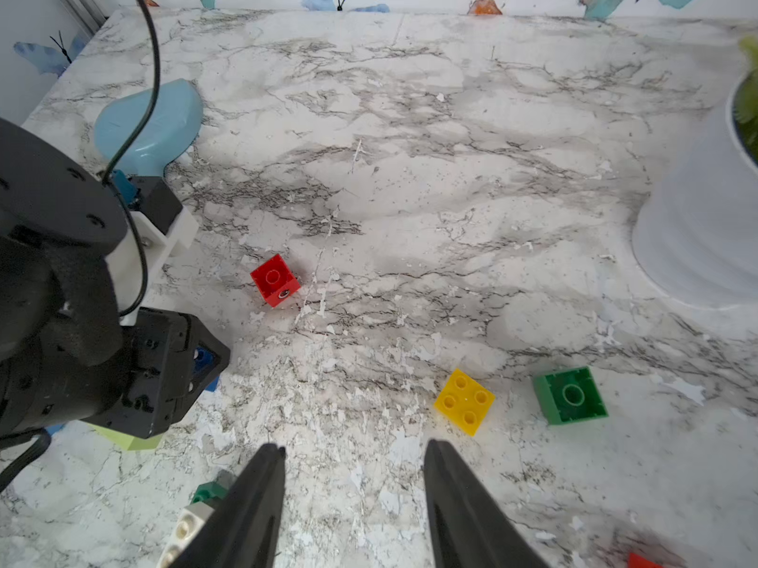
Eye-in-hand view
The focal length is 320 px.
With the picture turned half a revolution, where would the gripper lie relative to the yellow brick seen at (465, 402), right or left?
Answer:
Right
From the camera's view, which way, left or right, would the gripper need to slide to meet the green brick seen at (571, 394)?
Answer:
Right
